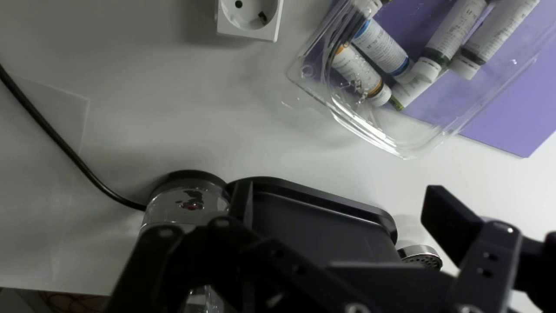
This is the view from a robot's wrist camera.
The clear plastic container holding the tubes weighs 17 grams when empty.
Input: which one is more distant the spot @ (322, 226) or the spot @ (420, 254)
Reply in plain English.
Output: Of the spot @ (322, 226) and the spot @ (420, 254), the more remote from the camera is the spot @ (420, 254).
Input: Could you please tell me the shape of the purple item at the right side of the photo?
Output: It looks flat with straight edges and a pointed corner.
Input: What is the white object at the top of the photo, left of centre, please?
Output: A power socket
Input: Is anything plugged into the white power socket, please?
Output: No, it's empty
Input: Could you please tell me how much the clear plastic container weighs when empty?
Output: 17 grams
